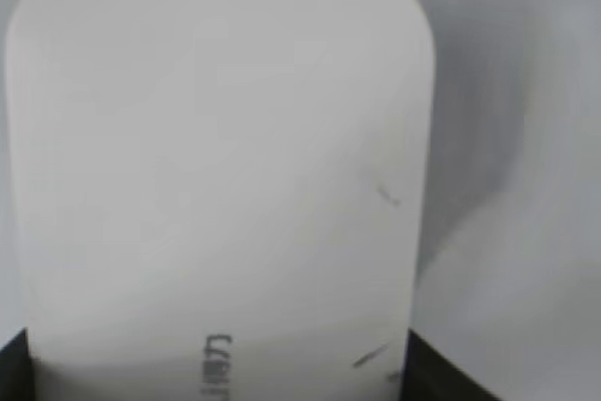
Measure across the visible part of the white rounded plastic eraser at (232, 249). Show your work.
Physical span ≈ 6.0 cm
Edge pixels: (20, 249), (415, 249)
Span in the image = 415 − 20 = 395 px
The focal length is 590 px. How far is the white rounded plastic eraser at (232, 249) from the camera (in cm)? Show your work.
Distance = focal length × physical span / span in the image = 590 × 6.0 / 395 = 9.0 cm
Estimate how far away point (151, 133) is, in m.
0.085
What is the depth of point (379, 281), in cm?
9.0
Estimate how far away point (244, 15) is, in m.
0.082
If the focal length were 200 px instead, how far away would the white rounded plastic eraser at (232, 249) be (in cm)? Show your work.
Distance = focal length × physical span / span in the image = 200 × 6.0 / 395 = 3.0 cm
